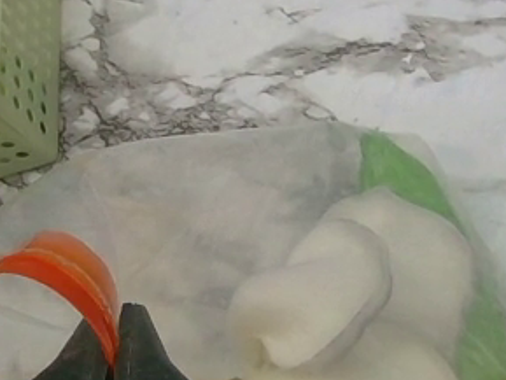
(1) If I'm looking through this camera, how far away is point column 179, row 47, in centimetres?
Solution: 44.9 centimetres.
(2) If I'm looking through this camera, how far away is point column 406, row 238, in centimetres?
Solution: 29.2 centimetres.
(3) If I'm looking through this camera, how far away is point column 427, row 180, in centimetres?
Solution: 31.6 centimetres.
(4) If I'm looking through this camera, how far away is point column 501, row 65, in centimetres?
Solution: 37.6 centimetres.
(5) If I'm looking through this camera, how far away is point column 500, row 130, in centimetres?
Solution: 36.2 centimetres.
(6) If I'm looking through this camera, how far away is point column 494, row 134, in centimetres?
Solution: 36.2 centimetres.
